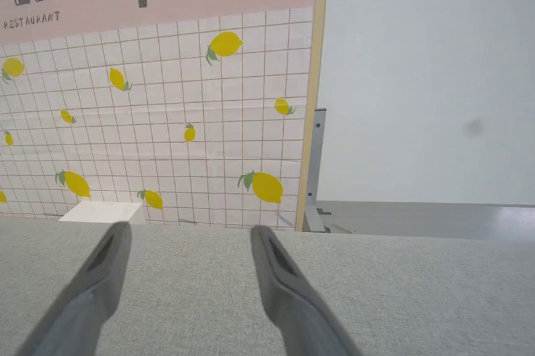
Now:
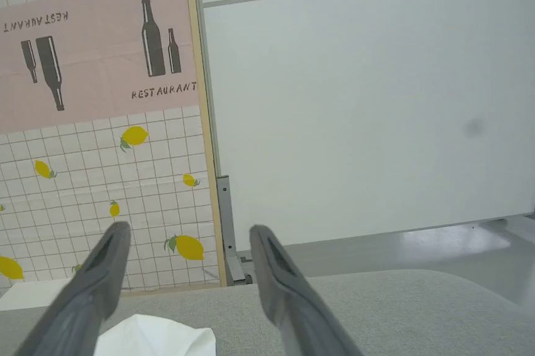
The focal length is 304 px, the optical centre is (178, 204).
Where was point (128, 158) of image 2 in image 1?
[214, 73]
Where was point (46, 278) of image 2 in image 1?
[111, 200]
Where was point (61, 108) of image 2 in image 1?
[143, 4]
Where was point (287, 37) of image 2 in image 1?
out of view
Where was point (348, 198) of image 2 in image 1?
[475, 154]
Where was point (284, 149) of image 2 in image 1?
[406, 81]
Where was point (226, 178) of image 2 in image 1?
[322, 112]
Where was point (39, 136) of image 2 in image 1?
[116, 39]
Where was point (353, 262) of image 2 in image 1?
[457, 233]
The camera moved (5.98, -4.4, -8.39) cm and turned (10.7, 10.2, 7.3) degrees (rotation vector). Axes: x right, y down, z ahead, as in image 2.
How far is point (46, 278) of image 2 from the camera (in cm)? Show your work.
Same point in image 1: (111, 200)
Lens distortion: small
Without the rotation = (111, 200) rotated by (-10.7, -10.2, -7.3) degrees = (53, 272)
Shift in x = 53 - 46 = 7 px, too small to triangulate
Estimated depth ≈ 98.6 cm
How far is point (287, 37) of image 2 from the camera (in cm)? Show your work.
Same point in image 1: out of view, so can't triangulate
Estimated depth ≈ 89.1 cm
